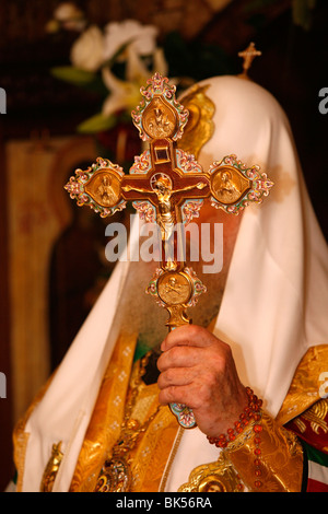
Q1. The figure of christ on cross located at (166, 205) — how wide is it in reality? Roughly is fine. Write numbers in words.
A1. nine centimetres

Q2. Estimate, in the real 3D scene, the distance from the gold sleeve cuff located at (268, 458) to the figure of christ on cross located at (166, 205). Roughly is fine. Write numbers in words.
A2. twenty-nine centimetres

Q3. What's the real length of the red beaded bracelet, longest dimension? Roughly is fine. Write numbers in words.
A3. ten centimetres

